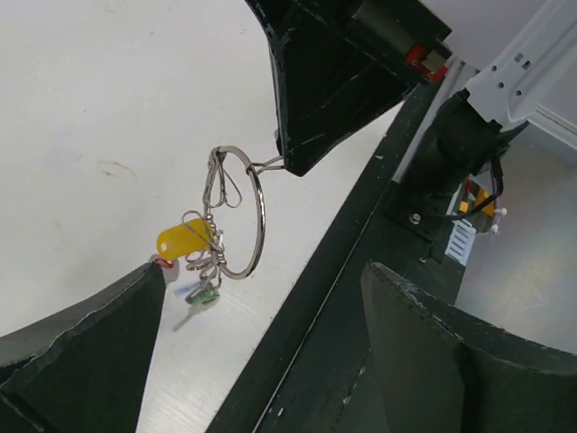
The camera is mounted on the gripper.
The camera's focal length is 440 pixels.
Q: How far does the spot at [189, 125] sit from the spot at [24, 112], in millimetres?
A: It comes to 183mm.
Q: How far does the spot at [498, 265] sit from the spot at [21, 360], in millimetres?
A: It comes to 578mm.
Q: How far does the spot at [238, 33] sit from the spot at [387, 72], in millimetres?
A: It comes to 509mm.
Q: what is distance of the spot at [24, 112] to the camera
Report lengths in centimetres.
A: The depth is 47.3cm.
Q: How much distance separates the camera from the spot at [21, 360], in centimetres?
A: It's 6.6cm away.
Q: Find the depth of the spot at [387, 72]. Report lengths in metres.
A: Somewhere near 0.194m.
